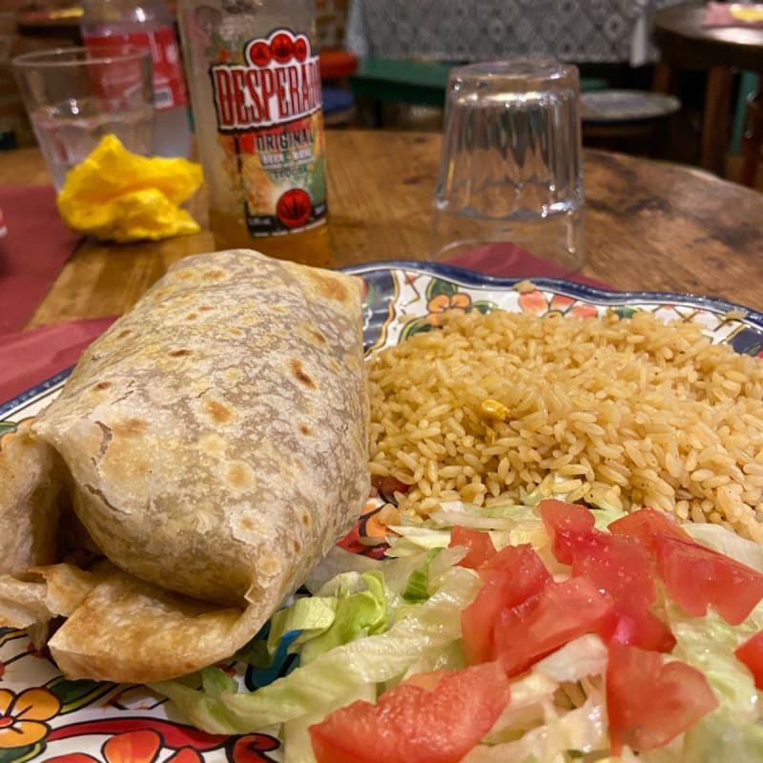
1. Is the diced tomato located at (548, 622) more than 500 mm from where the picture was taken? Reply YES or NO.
NO.
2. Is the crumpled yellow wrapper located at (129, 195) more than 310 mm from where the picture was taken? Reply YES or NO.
YES.
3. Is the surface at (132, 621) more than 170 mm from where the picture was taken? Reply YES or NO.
YES.
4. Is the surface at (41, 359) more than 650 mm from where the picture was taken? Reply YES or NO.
NO.
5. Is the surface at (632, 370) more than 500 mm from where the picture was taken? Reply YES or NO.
NO.
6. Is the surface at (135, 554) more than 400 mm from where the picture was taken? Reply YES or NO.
NO.
